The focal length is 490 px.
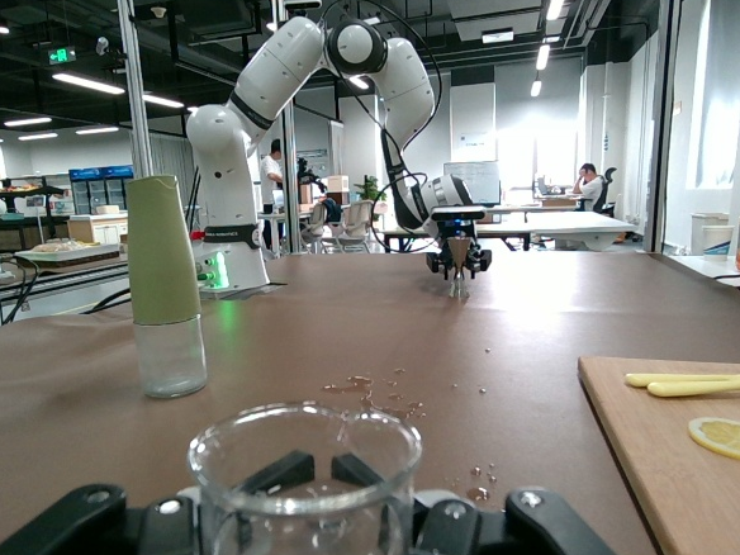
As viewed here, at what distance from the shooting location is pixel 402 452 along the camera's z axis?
0.13 m

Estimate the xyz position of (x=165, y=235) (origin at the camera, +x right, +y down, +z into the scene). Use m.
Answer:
(-0.212, -0.044, 0.503)

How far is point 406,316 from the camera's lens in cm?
83.7

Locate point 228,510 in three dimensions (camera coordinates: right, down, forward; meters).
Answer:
(-0.030, 0.049, 0.101)

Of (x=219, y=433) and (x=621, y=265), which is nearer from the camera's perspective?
(x=219, y=433)

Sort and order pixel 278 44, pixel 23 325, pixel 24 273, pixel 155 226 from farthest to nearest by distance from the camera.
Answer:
pixel 24 273, pixel 278 44, pixel 23 325, pixel 155 226

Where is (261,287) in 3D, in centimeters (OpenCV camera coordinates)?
(-25.3, 2.3, 114.2)

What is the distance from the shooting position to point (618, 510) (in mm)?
317

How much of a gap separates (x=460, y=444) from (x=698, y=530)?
175 millimetres

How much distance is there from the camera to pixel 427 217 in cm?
104.8

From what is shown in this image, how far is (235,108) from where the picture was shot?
3.444ft

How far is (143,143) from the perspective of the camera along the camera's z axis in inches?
74.64

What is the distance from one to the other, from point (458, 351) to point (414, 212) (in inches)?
19.11

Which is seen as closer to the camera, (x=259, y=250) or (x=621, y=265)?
(x=259, y=250)

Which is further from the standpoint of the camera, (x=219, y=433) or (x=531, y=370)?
(x=531, y=370)

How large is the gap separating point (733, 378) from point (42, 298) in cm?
169.3

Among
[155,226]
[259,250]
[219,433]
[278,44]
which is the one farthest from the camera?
[259,250]

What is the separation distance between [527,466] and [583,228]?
7.945 ft

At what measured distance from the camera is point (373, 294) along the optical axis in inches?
40.59

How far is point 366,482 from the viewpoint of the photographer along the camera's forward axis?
0.432 feet

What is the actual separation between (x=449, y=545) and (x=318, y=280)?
112.4cm

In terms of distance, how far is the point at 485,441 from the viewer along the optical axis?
0.41 m

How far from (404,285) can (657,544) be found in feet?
2.78
